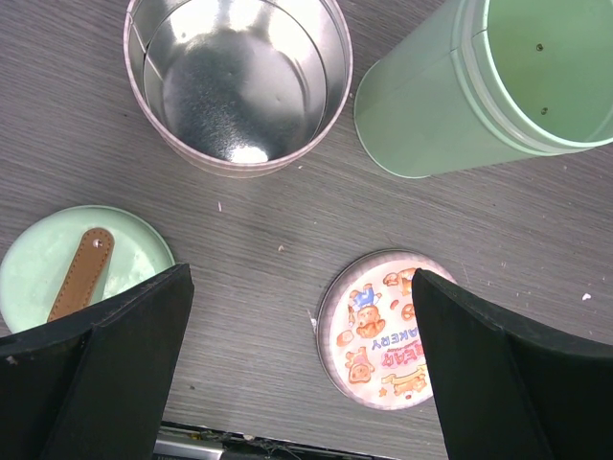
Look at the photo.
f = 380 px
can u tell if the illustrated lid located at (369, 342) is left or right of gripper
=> Right.
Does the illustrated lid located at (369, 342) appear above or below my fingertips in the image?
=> Below.
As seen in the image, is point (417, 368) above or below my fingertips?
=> Below.
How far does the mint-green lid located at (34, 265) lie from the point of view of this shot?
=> 9.4 inches.
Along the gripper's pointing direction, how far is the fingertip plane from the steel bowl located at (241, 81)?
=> 7.4 inches.
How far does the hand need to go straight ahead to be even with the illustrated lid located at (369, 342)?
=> 1.8 inches.
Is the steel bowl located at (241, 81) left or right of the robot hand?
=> Left.
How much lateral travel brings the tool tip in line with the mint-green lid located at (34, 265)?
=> 6.7 inches to the left.
